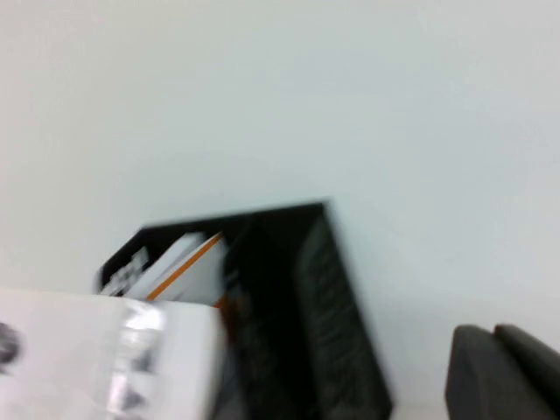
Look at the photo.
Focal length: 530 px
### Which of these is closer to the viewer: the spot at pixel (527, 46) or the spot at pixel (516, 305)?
spot at pixel (527, 46)

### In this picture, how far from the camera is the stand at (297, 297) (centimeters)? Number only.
45.5

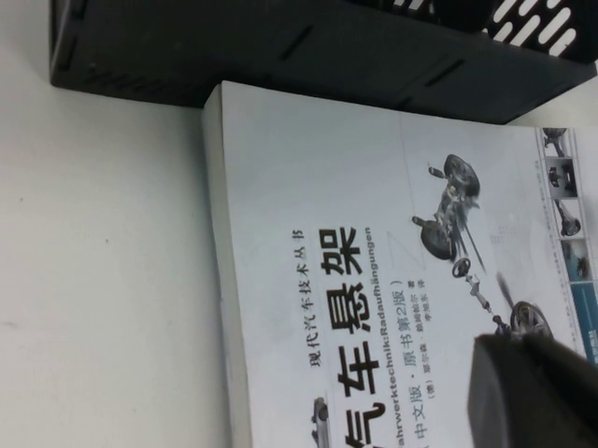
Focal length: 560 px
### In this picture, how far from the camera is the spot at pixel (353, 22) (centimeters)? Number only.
24.9

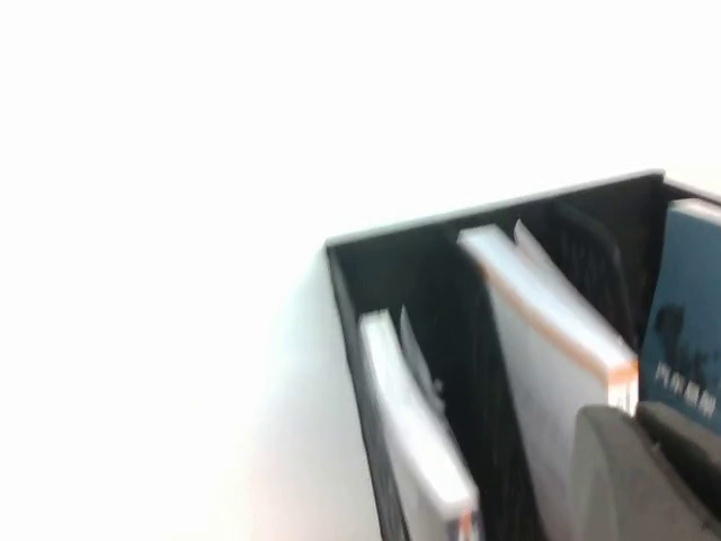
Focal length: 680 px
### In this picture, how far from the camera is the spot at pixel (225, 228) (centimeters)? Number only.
51.6

